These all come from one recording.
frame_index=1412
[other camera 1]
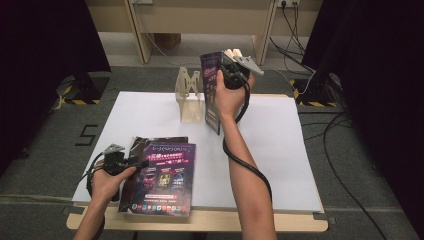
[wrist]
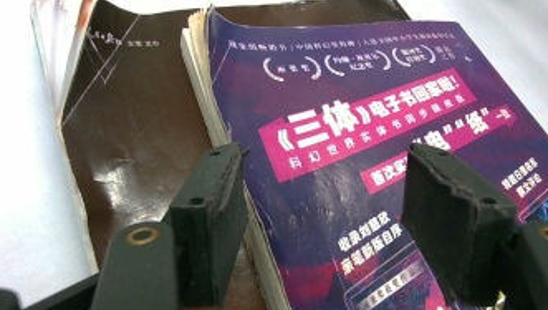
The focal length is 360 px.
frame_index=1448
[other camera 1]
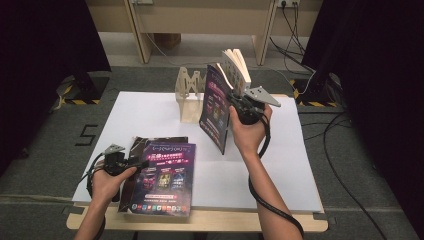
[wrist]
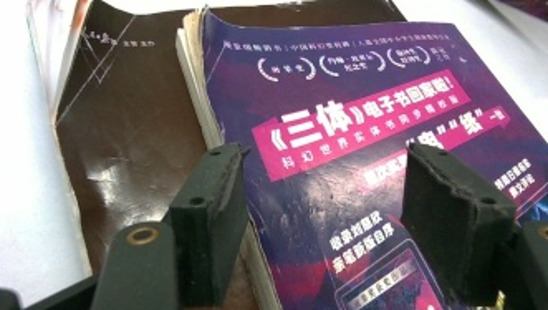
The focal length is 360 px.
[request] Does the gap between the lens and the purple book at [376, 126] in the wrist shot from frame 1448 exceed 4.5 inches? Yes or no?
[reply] yes
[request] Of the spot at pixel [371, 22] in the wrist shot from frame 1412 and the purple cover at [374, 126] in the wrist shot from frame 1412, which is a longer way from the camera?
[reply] the spot at pixel [371, 22] in the wrist shot from frame 1412
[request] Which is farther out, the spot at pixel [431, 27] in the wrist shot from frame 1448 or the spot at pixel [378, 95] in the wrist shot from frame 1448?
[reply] the spot at pixel [431, 27] in the wrist shot from frame 1448
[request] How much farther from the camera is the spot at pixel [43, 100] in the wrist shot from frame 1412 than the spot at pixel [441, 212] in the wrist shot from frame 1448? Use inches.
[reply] 2.6 inches
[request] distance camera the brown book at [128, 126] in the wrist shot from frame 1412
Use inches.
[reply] 5.6 inches
